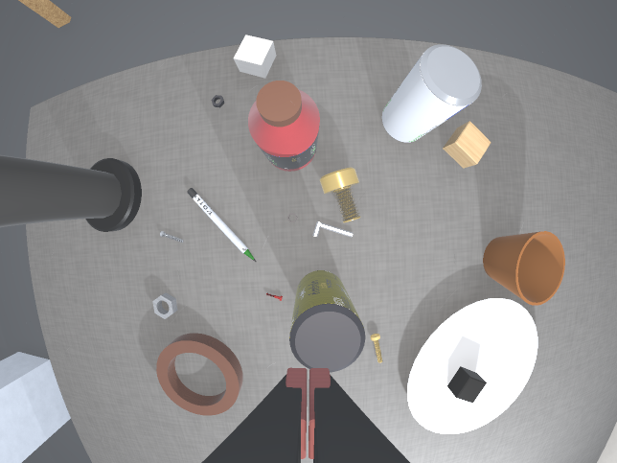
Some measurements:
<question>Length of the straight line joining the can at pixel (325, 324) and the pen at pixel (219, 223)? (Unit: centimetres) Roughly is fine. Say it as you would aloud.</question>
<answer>Eighteen centimetres.</answer>
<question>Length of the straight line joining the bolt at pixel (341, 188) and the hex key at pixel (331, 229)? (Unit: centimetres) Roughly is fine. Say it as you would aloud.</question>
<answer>Five centimetres.</answer>
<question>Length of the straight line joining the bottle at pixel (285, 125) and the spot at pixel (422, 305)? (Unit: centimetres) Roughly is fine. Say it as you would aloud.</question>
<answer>Twenty-six centimetres.</answer>
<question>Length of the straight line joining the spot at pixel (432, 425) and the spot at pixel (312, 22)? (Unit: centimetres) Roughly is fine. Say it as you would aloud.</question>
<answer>One hundred thirty-eight centimetres.</answer>
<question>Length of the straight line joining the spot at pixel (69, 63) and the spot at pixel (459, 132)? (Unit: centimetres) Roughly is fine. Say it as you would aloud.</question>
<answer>One hundred eighty-two centimetres.</answer>
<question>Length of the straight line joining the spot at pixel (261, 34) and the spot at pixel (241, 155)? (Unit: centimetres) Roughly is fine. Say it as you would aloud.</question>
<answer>One hundred seven centimetres.</answer>
